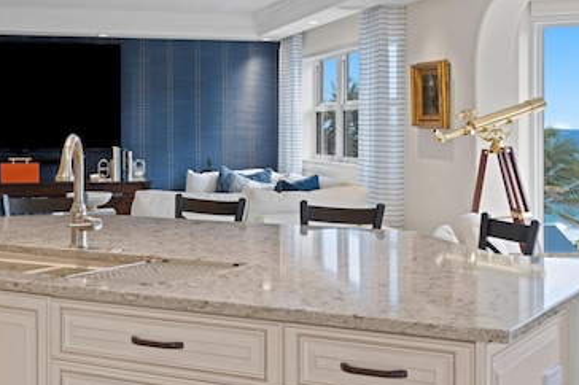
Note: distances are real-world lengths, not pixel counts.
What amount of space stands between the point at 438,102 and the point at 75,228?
393 centimetres

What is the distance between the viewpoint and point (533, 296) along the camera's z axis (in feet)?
7.34

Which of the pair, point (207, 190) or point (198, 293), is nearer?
point (198, 293)

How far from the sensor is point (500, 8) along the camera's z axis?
19.5 ft

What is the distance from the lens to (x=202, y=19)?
9631 millimetres

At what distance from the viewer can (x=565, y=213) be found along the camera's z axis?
6.60 m

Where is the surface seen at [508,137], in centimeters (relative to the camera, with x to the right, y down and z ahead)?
(152, -38, 615)

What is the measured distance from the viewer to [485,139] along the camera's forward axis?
5760 millimetres

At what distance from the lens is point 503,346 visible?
78.3 inches

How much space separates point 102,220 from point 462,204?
329cm

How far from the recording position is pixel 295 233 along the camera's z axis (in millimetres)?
3517

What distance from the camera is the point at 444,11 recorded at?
6.48 m

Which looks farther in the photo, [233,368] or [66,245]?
[66,245]

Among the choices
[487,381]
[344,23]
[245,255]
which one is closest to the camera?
[487,381]

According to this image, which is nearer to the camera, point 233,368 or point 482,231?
point 233,368

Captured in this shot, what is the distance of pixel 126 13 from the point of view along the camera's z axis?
943 centimetres

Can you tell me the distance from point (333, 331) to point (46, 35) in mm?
8798

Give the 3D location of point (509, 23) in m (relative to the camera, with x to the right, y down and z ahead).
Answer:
(1.53, -1.18, 6.12)

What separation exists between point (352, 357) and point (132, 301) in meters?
0.61

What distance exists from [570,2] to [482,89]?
93cm

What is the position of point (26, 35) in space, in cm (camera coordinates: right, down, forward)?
(-300, -179, 1017)

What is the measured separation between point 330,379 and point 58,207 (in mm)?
2748

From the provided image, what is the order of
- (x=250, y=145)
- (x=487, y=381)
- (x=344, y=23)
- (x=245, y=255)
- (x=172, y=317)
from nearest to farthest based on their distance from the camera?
1. (x=487, y=381)
2. (x=172, y=317)
3. (x=245, y=255)
4. (x=344, y=23)
5. (x=250, y=145)
